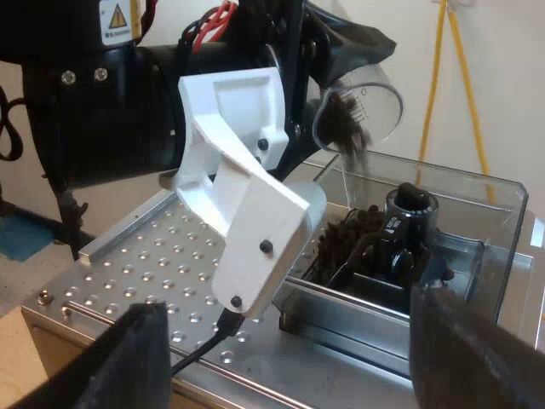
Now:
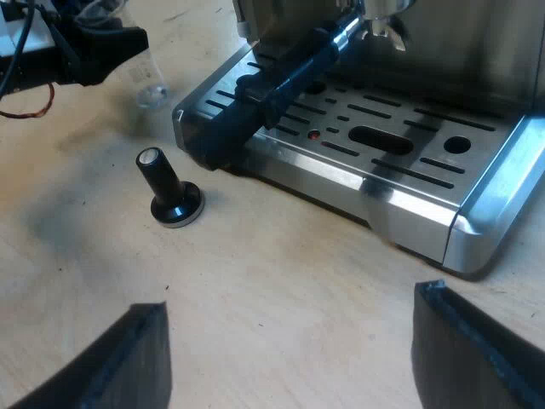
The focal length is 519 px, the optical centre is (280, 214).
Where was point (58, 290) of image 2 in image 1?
out of view
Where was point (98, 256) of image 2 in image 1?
out of view
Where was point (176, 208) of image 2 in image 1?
out of view
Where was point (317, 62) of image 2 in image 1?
out of view
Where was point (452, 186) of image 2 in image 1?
out of view
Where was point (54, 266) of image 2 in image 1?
out of view
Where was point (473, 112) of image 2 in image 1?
out of view
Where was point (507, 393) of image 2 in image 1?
on the gripper
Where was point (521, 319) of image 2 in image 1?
out of view
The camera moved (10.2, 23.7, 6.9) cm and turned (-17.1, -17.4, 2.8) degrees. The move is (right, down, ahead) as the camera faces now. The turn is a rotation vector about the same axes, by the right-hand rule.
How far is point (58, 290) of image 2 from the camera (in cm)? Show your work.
Same point in image 1: out of view, so can't triangulate
Depth by eye ≈ 47.2 cm
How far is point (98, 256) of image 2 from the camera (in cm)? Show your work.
Same point in image 1: out of view, so can't triangulate
Depth by eye ≈ 48.7 cm
